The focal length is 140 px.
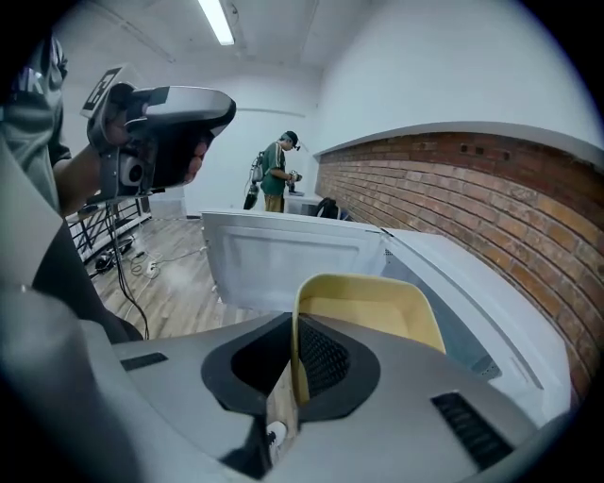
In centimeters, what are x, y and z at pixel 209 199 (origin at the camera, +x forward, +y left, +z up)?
(241.7, 174.7, 81.2)

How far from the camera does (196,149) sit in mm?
114

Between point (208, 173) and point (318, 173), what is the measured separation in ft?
6.59

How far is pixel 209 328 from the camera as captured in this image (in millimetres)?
890

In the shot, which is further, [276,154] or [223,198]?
[223,198]

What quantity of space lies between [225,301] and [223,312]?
3.140ft

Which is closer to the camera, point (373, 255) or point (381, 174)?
point (373, 255)

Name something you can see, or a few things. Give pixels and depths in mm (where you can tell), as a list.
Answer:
- container [377, 303]
- door [284, 254]: 272 mm

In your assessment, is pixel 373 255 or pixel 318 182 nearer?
pixel 373 255

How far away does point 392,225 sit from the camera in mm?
804

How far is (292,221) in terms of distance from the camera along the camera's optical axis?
9.43 inches

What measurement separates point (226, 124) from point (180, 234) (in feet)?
8.83

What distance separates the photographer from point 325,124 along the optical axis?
5.263 feet

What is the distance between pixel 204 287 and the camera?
4.018 ft

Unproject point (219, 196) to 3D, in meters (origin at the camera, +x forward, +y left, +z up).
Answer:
(2.424, 1.542, 0.853)

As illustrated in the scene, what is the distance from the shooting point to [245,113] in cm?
183.9

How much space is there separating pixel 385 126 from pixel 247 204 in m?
1.82

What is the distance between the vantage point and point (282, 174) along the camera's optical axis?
165.7 centimetres
